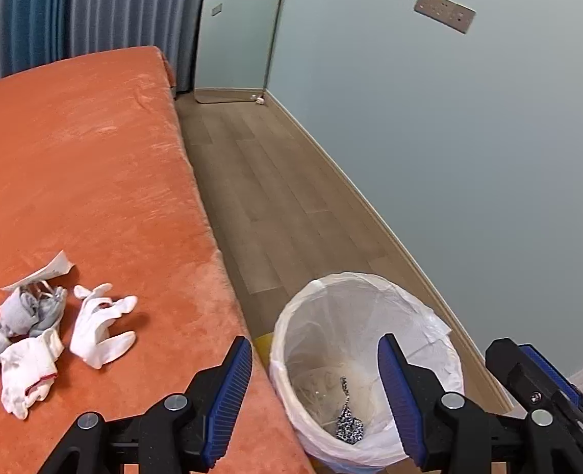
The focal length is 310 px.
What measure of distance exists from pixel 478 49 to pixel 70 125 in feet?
3.741

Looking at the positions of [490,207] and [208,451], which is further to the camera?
[490,207]

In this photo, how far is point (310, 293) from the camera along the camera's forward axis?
1.262 ft

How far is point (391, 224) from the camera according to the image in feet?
3.984

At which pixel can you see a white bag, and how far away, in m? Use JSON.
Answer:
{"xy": [435, 335], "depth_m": 0.390}

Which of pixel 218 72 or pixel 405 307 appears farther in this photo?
pixel 218 72

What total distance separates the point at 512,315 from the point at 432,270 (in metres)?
0.350

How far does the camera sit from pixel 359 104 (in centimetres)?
123.9

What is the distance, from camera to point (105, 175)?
1.632 feet

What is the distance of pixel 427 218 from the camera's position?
104.8 centimetres

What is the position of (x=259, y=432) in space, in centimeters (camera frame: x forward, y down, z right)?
(28.1, 20.1, -3.7)

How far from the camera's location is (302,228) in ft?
4.006

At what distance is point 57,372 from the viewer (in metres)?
0.247

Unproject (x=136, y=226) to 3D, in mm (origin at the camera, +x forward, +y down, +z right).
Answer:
(434, -18, -233)

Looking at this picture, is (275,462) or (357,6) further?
(357,6)

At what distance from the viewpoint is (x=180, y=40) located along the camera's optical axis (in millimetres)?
1527

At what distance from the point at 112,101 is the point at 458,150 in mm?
1034

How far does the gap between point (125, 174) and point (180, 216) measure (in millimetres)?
158

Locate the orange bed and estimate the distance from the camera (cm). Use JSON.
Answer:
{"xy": [57, 173], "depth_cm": 48.0}

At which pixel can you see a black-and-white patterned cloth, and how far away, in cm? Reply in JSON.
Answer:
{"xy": [349, 423], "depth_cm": 44.7}
